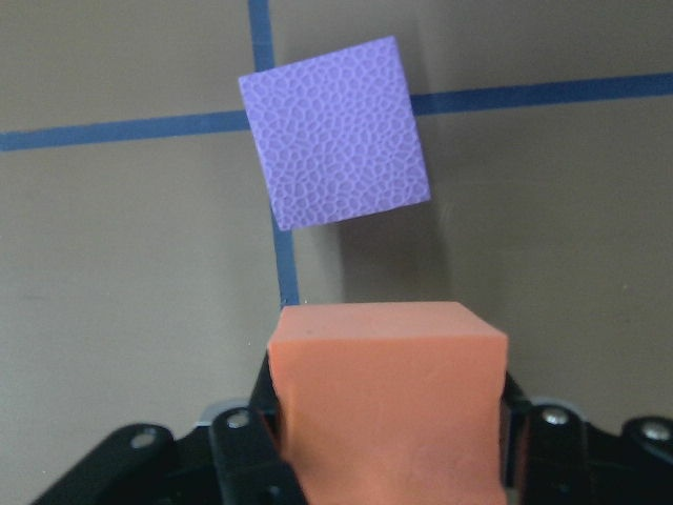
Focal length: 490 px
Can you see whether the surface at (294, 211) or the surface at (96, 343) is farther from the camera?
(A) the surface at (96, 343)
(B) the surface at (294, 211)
(A) the surface at (96, 343)
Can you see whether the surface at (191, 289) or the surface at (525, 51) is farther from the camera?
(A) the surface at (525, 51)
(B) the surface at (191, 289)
(B) the surface at (191, 289)
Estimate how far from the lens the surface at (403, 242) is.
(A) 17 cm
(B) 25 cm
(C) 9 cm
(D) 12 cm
(B) 25 cm
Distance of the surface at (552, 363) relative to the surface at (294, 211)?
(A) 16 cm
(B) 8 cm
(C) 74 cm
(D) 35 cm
(A) 16 cm
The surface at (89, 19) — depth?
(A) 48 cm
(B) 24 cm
(B) 24 cm
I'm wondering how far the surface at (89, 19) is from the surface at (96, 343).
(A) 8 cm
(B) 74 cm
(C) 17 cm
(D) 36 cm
(C) 17 cm
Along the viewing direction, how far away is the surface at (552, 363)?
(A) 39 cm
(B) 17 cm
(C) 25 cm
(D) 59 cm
(C) 25 cm
